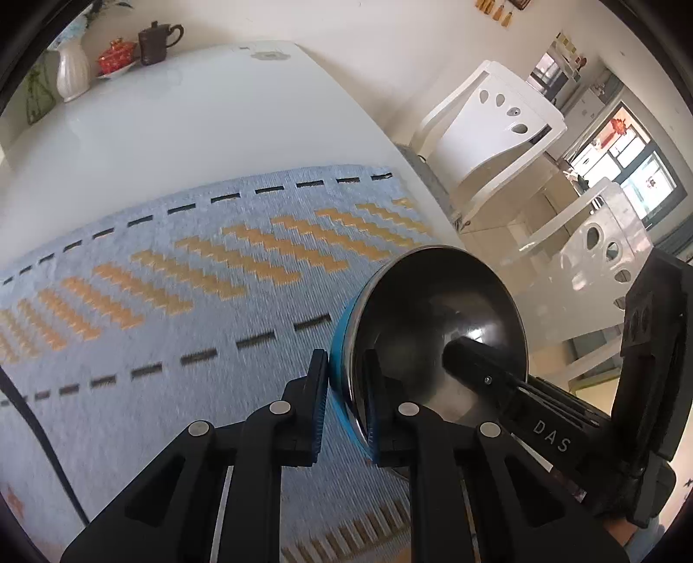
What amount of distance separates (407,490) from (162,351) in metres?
0.187

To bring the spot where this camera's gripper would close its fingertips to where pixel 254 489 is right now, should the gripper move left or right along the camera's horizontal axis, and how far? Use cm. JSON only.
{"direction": "left", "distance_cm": 1.9}

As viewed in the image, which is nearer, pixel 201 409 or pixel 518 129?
pixel 201 409

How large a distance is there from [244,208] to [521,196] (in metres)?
2.857

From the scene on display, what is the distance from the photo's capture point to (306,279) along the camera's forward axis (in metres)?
0.188

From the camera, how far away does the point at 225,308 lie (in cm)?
16.2

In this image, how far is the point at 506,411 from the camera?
0.344 feet

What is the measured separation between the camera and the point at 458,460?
0.202 ft

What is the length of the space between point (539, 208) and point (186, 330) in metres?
3.238

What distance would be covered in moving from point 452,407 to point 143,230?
254 mm

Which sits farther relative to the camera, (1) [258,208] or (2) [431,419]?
(1) [258,208]

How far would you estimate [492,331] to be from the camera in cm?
13.9

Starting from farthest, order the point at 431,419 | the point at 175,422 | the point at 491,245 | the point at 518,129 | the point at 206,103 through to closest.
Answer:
the point at 491,245
the point at 518,129
the point at 206,103
the point at 175,422
the point at 431,419

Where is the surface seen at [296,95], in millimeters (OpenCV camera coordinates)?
(-69, -278, 307)

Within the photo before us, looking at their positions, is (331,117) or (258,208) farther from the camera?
(331,117)

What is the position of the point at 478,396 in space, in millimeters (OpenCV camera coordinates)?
(76, 62, 129)

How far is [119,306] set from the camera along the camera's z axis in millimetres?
137

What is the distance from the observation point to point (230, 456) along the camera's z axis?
0.061m

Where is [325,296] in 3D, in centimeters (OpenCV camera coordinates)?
(-1.3, 0.7, 18.6)

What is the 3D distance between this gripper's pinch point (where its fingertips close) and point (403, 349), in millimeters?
37

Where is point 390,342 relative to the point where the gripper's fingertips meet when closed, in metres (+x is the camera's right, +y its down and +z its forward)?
(0.026, -0.004, 0.013)

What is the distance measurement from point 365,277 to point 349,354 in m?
0.110

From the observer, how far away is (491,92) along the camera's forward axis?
0.572 meters

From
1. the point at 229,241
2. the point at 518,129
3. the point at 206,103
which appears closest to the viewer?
the point at 229,241

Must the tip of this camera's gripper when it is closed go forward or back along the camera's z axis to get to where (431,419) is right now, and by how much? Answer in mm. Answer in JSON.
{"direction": "back", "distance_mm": 61}

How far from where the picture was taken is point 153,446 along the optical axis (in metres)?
0.109

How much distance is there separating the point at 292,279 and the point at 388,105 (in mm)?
930
